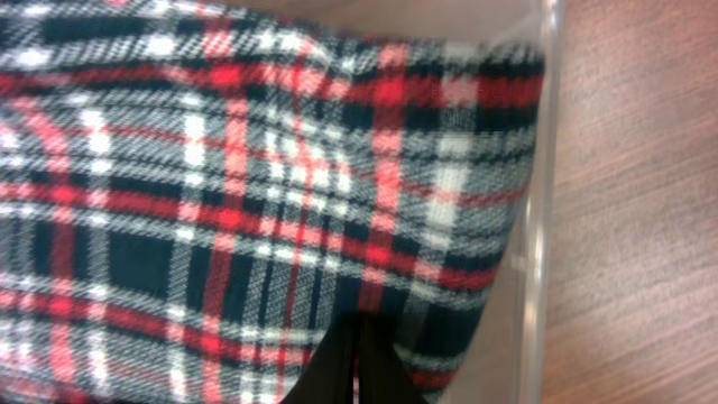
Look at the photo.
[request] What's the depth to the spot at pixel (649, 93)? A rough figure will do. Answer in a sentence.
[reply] The camera is 22 cm from the spot at pixel (649, 93).
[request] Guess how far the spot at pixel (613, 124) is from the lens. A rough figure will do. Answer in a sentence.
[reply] It's roughly 22 cm from the lens.
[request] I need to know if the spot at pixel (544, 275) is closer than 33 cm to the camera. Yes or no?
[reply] Yes.
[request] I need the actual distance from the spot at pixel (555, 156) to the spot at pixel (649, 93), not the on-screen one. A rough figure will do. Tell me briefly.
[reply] Roughly 7 cm in a straight line.
